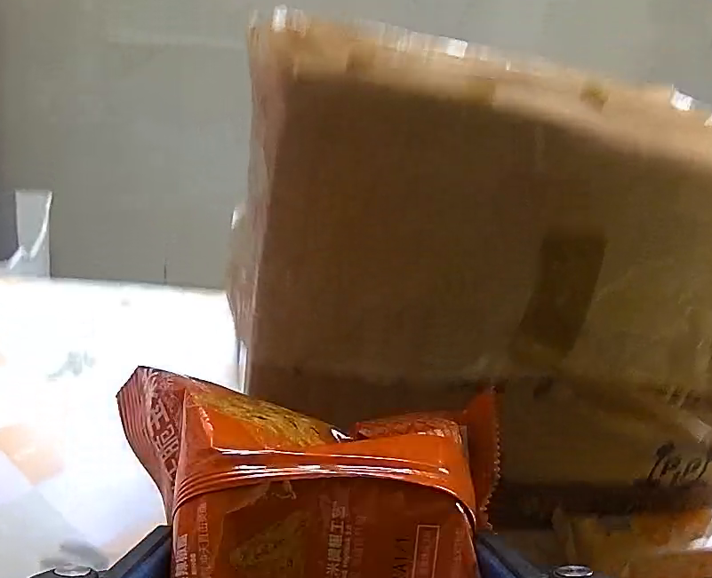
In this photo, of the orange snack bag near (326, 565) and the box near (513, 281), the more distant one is the box.
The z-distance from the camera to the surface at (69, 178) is 136cm.
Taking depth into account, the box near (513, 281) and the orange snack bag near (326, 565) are 17cm apart.
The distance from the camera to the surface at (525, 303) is 27cm.
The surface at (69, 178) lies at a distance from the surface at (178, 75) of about 33cm.
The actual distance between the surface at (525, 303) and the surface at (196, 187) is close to 128cm.
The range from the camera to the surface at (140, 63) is 130cm.
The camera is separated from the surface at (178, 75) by 133cm.
